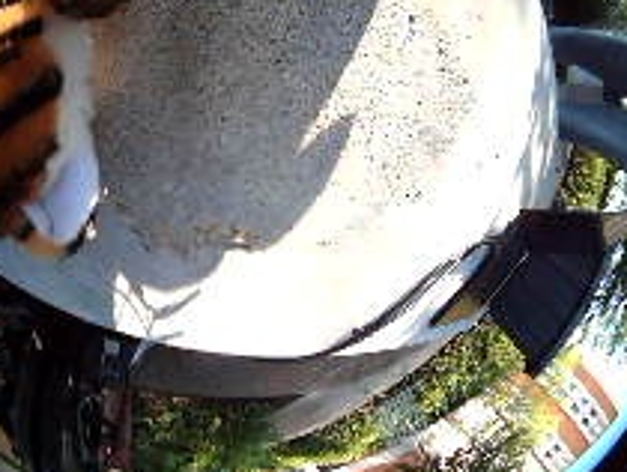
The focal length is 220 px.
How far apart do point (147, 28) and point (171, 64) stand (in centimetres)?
1.7

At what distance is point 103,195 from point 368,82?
0.449 ft

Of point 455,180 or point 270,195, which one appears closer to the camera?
point 270,195

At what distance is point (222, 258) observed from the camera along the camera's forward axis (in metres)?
0.121

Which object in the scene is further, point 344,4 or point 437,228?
point 437,228

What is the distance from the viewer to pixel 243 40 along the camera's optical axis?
0.060m

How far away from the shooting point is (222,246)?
0.116 m

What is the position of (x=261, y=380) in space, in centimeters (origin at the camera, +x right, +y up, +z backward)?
(-32.4, -101.2, -143.2)

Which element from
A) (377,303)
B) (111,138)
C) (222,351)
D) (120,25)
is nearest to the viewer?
(120,25)

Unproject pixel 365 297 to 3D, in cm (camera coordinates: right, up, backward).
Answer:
(4.7, -5.7, -20.8)

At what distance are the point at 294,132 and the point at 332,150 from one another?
0.076 ft

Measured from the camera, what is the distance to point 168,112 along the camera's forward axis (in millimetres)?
66

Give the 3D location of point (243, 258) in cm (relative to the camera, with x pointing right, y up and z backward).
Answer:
(-3.9, -1.4, -12.7)

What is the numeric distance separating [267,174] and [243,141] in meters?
0.020

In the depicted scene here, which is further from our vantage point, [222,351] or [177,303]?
[222,351]

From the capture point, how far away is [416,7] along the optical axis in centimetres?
7.3

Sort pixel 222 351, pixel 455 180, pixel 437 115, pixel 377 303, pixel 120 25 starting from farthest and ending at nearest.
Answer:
pixel 377 303 > pixel 222 351 > pixel 455 180 > pixel 437 115 > pixel 120 25

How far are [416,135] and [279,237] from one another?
102 millimetres

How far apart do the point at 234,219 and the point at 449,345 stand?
451.7 centimetres

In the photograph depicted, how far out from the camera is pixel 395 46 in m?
0.083

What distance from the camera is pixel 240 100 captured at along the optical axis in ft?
0.245

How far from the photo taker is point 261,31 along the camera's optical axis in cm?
6.0

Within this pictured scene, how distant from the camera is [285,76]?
7.5 cm
